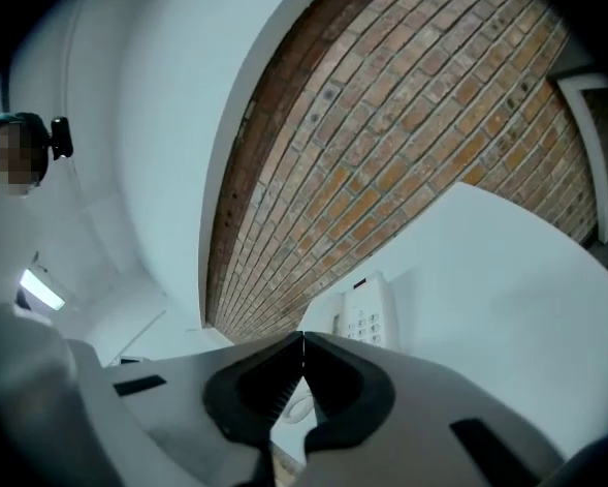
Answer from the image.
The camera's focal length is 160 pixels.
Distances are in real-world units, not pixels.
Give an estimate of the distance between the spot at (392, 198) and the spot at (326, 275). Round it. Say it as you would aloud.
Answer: forty-one centimetres
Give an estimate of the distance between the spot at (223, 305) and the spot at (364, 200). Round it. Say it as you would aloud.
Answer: one hundred fifty-three centimetres
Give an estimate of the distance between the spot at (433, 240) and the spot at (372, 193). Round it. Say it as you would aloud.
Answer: twenty-three centimetres
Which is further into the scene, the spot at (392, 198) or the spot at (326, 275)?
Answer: the spot at (326, 275)
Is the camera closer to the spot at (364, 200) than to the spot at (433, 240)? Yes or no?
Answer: no
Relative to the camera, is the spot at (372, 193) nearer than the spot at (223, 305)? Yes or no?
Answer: yes
